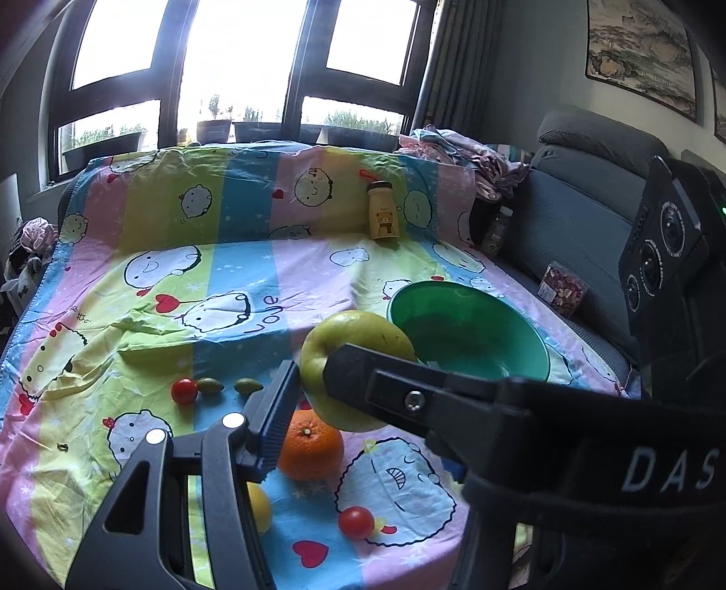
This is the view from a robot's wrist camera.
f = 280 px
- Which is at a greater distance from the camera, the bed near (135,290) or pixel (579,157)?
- Pixel (579,157), it's more distant.
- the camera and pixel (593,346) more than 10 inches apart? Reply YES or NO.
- YES
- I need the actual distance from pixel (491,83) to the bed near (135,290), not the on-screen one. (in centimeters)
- Straight line: 174 centimeters.
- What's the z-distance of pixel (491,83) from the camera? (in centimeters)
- Around 107 centimeters.
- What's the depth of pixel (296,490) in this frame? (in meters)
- 0.19 meters or so.
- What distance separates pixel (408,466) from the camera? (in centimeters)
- Around 20 centimeters.
